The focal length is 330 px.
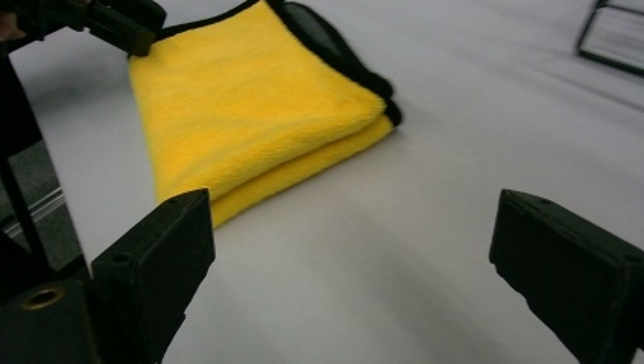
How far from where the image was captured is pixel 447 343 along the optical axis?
0.135 m

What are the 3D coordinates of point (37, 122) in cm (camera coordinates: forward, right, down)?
(29.0, -25.1, -5.3)

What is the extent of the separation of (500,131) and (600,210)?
62 mm

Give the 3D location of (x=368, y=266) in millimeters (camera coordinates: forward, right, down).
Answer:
(159, 23, 41)

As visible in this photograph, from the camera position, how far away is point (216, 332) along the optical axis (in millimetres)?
155

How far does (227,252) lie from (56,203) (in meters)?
1.199

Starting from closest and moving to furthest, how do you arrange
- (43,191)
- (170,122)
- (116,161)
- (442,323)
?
(442,323), (170,122), (116,161), (43,191)

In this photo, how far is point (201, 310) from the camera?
16.3 centimetres

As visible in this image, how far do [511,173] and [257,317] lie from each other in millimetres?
148

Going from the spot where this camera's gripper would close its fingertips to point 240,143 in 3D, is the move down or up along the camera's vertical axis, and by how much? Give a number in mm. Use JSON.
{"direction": "up", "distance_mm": 28}

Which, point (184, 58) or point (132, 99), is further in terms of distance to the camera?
point (132, 99)

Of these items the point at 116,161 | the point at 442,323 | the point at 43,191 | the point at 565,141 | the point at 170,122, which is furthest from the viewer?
the point at 43,191

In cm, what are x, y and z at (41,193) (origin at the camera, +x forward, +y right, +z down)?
(110.3, -94.2, 4.0)

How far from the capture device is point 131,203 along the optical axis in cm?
21.2

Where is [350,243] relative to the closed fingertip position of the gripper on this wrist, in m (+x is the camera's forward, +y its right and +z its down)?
(0.056, 0.006, 0.025)

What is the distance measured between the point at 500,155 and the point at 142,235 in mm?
178

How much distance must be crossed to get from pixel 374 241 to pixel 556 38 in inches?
7.70

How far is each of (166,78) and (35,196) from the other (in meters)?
1.208

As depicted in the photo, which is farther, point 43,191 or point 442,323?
point 43,191

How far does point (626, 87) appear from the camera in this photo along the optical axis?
19.1 centimetres

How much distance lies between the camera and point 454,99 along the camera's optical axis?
0.691 ft

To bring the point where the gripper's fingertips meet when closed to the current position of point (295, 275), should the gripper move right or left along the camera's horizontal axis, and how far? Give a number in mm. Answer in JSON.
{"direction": "left", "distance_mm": 22}

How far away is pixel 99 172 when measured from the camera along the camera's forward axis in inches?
9.29

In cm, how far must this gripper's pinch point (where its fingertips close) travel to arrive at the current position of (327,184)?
8.0

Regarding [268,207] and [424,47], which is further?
[424,47]

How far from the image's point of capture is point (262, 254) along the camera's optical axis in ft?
0.571

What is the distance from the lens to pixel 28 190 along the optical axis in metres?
1.122
